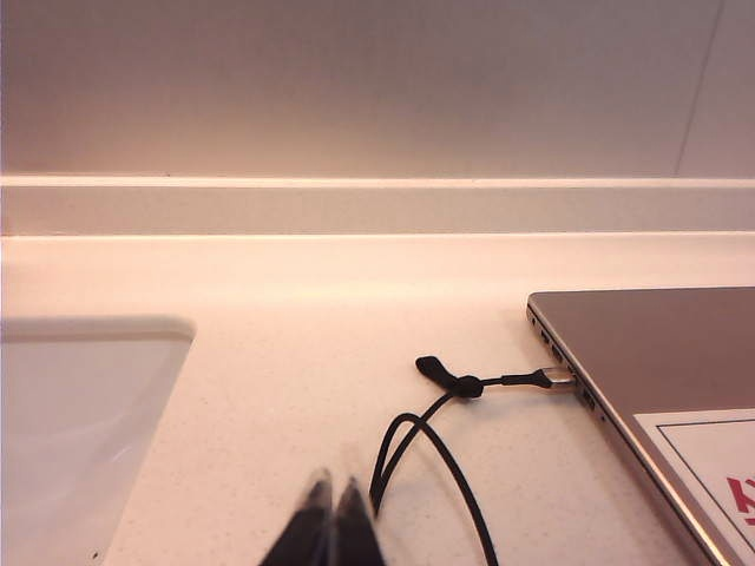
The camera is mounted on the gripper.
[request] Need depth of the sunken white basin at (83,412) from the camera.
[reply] 0.288 m.
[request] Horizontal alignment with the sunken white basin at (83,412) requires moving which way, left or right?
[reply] Left.
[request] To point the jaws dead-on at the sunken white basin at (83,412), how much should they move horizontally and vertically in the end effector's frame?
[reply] 0.155 m to the left / 0.120 m down.
